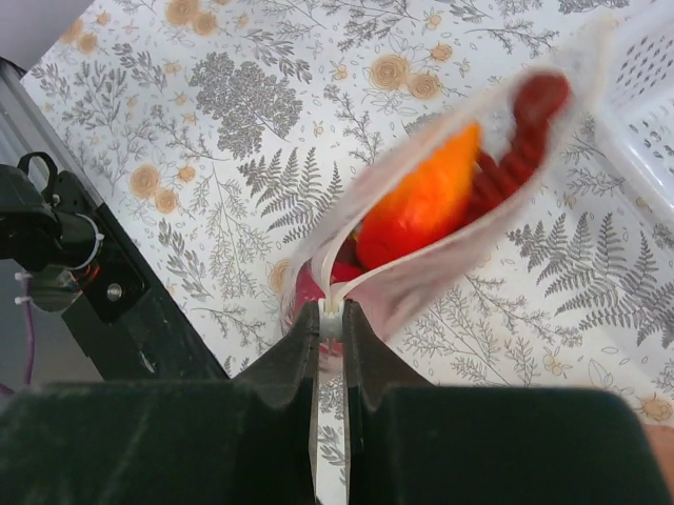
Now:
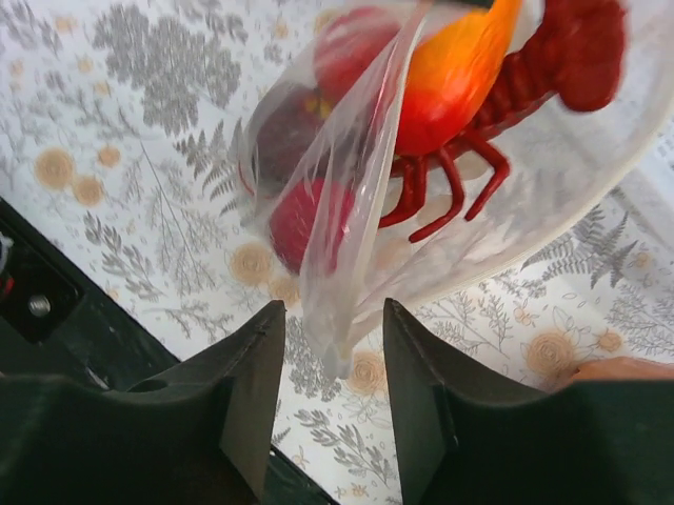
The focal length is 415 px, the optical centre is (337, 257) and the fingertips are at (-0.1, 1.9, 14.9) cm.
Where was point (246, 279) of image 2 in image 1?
[281, 291]
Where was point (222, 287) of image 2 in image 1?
[260, 296]
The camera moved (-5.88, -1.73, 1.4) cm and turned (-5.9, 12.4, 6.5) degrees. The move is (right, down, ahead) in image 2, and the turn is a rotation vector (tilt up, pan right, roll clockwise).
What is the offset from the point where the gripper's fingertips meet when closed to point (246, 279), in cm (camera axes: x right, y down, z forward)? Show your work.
In image 1: (281, 291)
Lens distortion: small
With the camera's turn undone = (281, 291) rotated by (5.9, -12.4, -6.5) degrees = (188, 260)
Disparity in x = 188 - 246 = -58 px
Pixels from centre = 188 - 337 = -149 px
Depth = (focal length * move right - pixels from centre * move ahead) / disparity = (415 * (-5.88) - (-149) * 1.4) / (-58) = (-2440.2 - (-208.6)) / (-58) = -2231.6 / (-58) = 38.5 cm
Right of the camera = (x - centre x) * depth / focal length = (246 - 337) * 38.5 / 415 = -8.4 cm
Down from the camera = (y - centre y) * depth / focal length = (279 - 257) * 38.5 / 415 = 2.0 cm
From the fingertips = (right, down, depth) - fingertips = (-8.4, 2.0, 38.5) - (-0.1, 1.9, 14.9) = (-8.3, 0.1, 23.6) cm
Between the fingers? no
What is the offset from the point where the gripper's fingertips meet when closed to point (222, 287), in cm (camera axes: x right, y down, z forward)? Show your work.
In image 1: (260, 296)
Lens distortion: small
With the camera's turn undone = (260, 296) rotated by (5.9, -12.4, -6.5) degrees = (165, 269)
Disparity in x = 165 - 222 = -57 px
Pixels from centre = 165 - 337 = -172 px
Depth = (focal length * move right - pixels from centre * move ahead) / disparity = (415 * (-5.88) - (-172) * 1.4) / (-57) = (-2440.2 - (-240.8)) / (-57) = -2199.4 / (-57) = 38.6 cm
Right of the camera = (x - centre x) * depth / focal length = (222 - 337) * 38.6 / 415 = -10.7 cm
Down from the camera = (y - centre y) * depth / focal length = (287 - 257) * 38.6 / 415 = 2.8 cm
From the fingertips = (right, down, depth) - fingertips = (-10.7, 2.8, 38.6) - (-0.1, 1.9, 14.9) = (-10.6, 0.9, 23.7) cm
Between the fingers? no
